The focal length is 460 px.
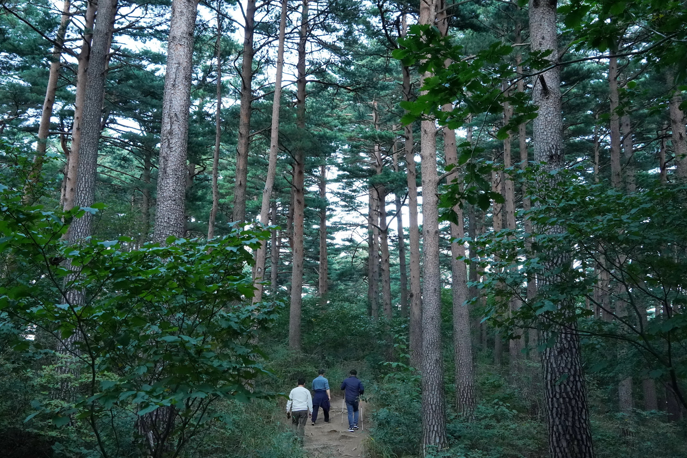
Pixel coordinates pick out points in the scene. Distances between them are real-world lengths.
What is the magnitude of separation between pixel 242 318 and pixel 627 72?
57.1ft

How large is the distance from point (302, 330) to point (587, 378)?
36.8 feet

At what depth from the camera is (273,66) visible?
16.6m

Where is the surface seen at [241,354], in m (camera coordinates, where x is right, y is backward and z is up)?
(-0.80, -3.63, -0.99)

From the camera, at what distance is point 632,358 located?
17.4 feet

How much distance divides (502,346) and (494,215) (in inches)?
422

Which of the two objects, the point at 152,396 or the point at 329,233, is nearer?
the point at 152,396

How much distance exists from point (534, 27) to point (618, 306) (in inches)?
409

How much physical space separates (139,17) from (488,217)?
26.3m

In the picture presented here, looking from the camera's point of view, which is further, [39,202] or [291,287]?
[291,287]

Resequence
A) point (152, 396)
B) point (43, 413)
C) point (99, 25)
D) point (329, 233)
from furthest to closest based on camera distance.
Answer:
point (329, 233) → point (99, 25) → point (43, 413) → point (152, 396)

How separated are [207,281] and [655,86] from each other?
1745cm

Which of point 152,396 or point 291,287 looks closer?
point 152,396

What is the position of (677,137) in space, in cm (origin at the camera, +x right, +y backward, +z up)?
(947, -1304, 258)

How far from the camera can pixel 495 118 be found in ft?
61.7

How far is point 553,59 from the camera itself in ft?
20.0

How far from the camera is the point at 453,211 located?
125 inches

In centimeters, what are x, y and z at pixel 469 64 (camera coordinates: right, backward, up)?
(82, -301, 107)

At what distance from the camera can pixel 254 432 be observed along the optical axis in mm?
8418

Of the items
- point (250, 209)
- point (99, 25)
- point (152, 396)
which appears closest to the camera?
point (152, 396)

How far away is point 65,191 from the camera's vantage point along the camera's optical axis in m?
13.8

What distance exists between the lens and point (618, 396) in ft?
49.9

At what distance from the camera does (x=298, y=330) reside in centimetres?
1719
